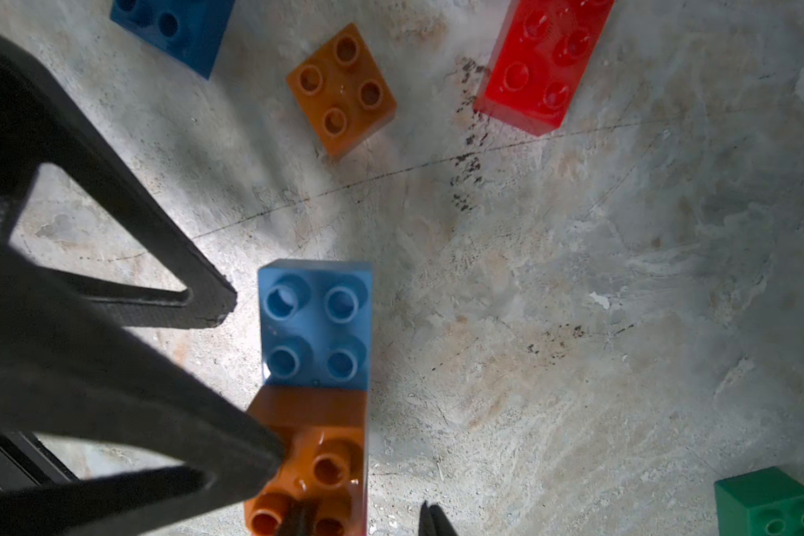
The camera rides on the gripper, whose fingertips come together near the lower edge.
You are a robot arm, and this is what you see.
Which is the shorter reach from the fingertips, the top orange brick at (322, 441) or the light blue brick at (314, 323)? top orange brick
